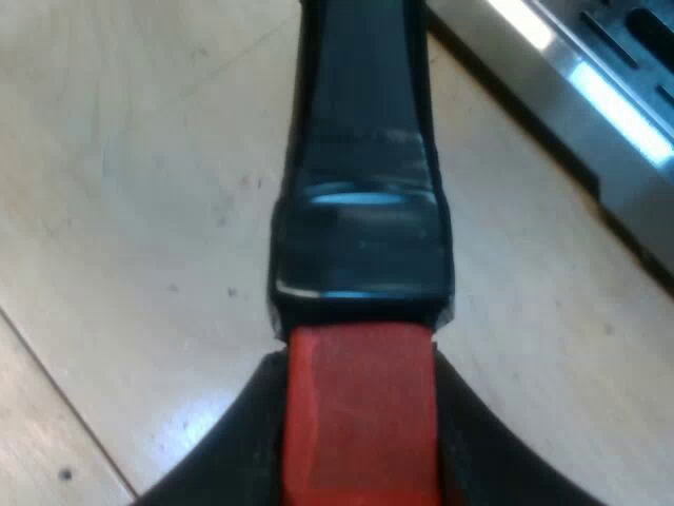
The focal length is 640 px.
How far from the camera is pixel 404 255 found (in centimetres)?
9.1

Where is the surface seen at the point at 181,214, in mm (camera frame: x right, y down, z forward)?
(-76, -23, 299)

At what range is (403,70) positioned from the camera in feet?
0.341

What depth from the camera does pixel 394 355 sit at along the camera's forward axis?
88 mm

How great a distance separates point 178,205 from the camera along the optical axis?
0.300 meters

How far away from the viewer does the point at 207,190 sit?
304 millimetres

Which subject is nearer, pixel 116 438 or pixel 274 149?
pixel 116 438

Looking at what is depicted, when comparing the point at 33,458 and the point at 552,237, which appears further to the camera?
the point at 552,237

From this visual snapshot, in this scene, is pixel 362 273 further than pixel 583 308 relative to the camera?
No

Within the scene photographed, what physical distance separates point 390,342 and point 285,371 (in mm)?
18

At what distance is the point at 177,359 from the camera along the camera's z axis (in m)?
0.278

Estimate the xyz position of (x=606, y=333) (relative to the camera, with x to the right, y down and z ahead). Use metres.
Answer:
(0.124, 0.033, 0.310)

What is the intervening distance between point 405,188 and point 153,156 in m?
0.236

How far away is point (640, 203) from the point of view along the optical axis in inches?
11.72

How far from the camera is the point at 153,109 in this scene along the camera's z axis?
0.313m

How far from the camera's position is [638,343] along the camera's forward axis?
31.1 centimetres

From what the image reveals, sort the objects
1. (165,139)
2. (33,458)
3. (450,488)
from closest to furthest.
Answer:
(450,488) < (33,458) < (165,139)

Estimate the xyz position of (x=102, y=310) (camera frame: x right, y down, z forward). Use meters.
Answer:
(-0.105, 0.020, 0.280)

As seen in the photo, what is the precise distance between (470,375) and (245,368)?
0.102 metres

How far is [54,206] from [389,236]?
0.797 feet

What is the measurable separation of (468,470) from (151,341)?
0.228m

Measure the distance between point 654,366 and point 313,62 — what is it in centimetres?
26.7

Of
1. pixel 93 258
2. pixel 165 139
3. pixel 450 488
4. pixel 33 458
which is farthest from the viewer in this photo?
pixel 165 139
